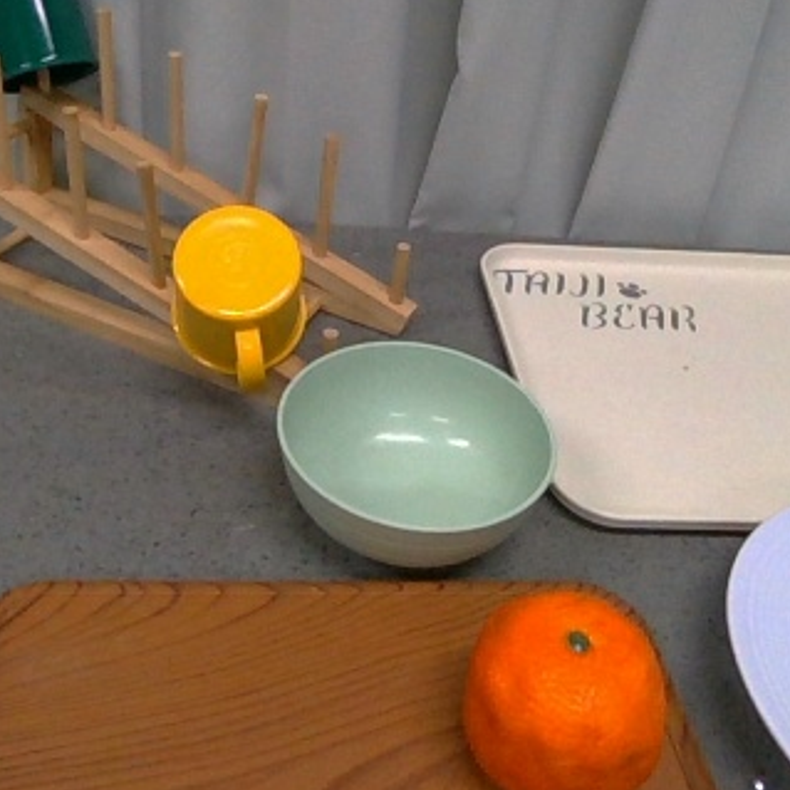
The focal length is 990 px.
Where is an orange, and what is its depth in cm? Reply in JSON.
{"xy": [568, 689], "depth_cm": 34.3}
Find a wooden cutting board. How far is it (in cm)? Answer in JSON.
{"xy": [149, 734], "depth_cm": 39.0}
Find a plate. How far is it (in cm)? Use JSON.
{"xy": [766, 558], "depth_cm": 46.5}
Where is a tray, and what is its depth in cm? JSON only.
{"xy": [699, 380], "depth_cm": 63.1}
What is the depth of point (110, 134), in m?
0.685
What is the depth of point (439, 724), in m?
0.402
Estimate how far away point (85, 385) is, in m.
0.592
